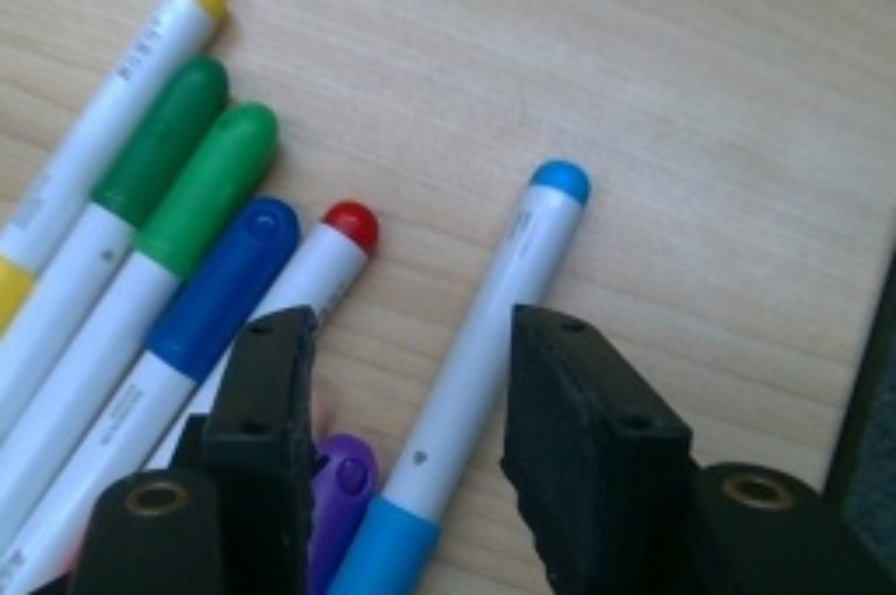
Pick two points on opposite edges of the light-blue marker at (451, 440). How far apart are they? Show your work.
True size ≈ 1.4 cm
Opposite edges: (417, 424), (474, 451)
Size in the image = √((474 − 417)² + (451 − 424)²) = 63 px
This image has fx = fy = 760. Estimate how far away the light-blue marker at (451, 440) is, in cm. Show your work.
Distance = focal length × true size / size in the image = 760 × 1.4 / 63 = 16.9 cm
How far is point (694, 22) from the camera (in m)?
0.196
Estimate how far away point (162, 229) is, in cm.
18.4
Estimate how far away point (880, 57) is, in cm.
19.0
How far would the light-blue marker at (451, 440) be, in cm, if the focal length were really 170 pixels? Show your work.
Distance = focal length × true size / size in the image = 170 × 1.4 / 63 = 3.8 cm
